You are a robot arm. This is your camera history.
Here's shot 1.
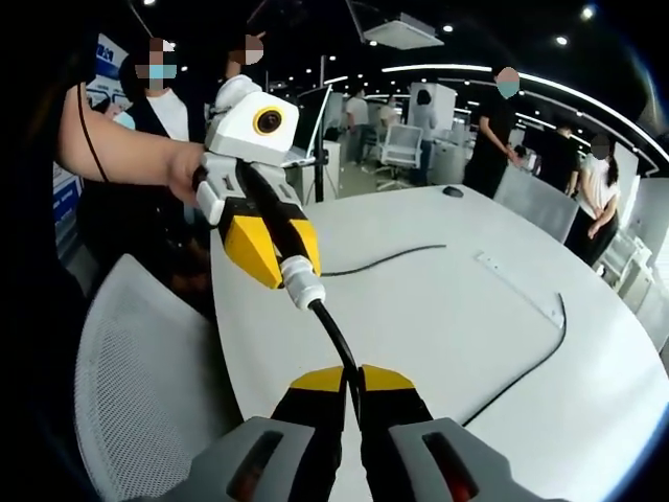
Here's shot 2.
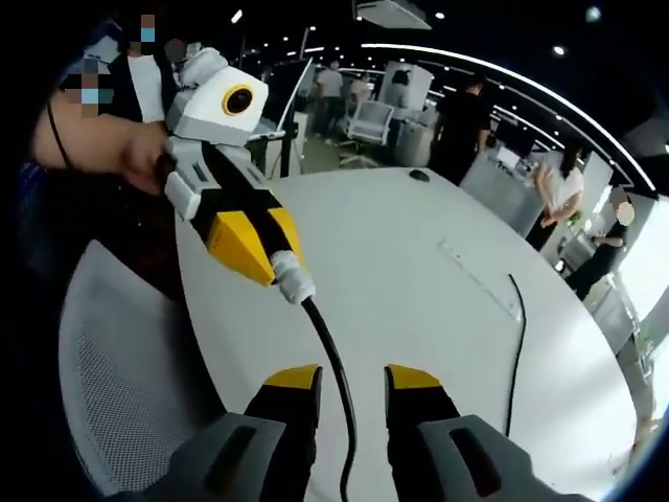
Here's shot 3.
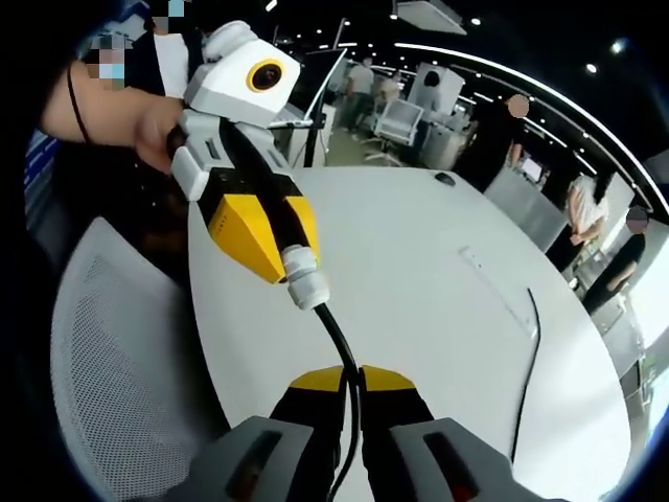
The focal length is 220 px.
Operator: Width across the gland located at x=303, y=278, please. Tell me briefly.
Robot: 0.017 m, roughly.
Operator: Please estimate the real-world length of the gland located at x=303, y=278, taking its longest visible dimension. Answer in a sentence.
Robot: I'd put the gland located at x=303, y=278 at 0.031 m.
